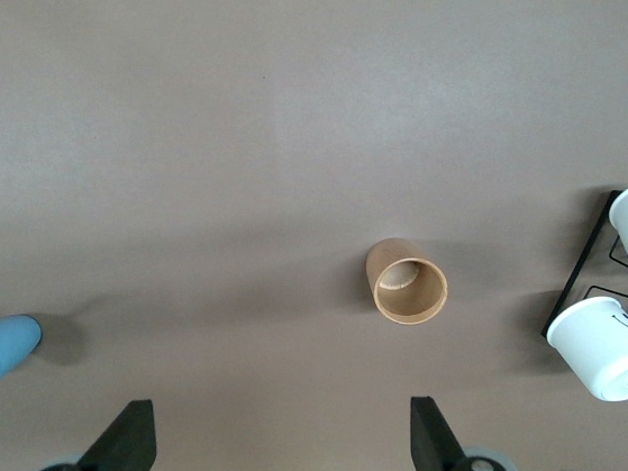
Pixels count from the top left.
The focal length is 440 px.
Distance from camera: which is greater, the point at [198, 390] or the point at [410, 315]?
point at [198, 390]
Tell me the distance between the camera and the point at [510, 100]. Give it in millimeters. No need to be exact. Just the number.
573
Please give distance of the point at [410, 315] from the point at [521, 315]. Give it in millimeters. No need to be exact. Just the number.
219
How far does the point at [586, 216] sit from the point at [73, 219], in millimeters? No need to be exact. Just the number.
719
